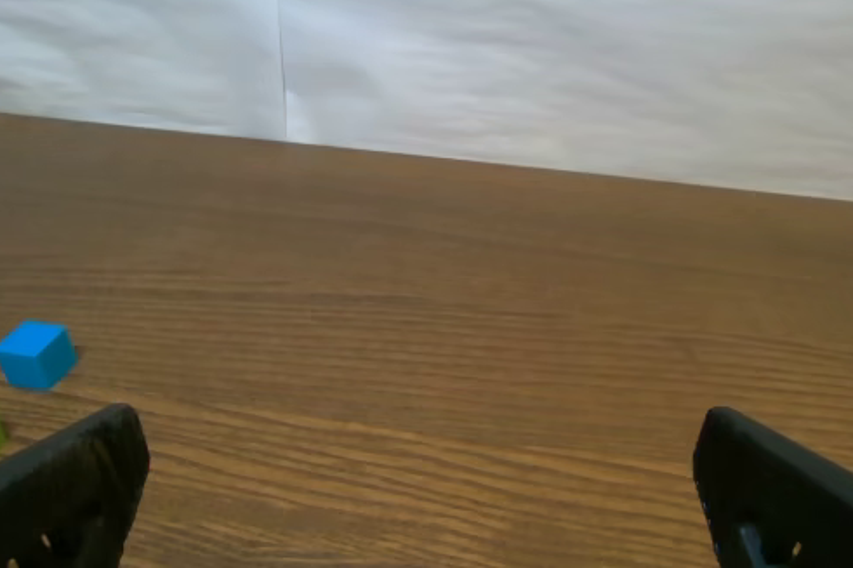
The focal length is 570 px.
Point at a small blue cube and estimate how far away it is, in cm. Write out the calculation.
Pixel: (33, 353)
Endpoints: (21, 323), (52, 387)
Size in pixels = sqrt((52 - 21)^2 + (387 - 323)^2) = 71 px
Actual size ≈ 4.2 cm
Depth = focal length * actual size / size in pixels = 570 * 4.2 / 71 = 33.7 cm
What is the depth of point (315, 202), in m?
0.532
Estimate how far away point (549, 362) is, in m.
0.365
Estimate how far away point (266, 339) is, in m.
0.370
